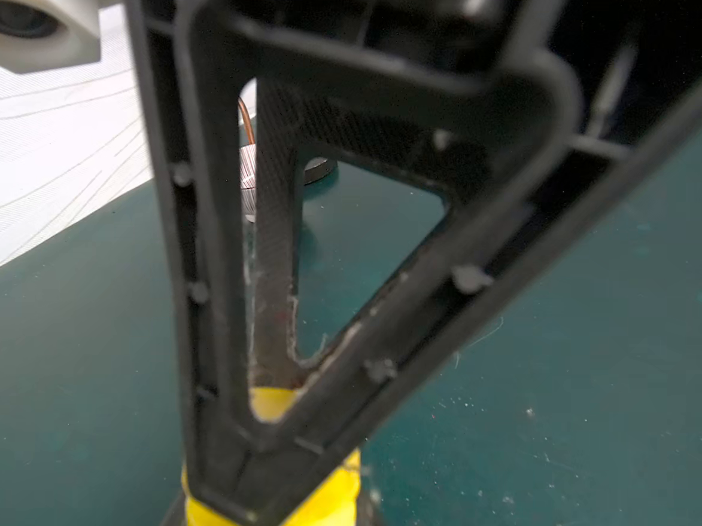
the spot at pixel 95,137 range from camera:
0.52 metres
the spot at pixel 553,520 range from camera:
0.21 metres
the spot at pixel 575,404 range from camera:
0.26 metres
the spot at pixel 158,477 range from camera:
0.23 metres
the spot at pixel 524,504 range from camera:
0.21 metres
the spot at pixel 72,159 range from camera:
0.50 metres
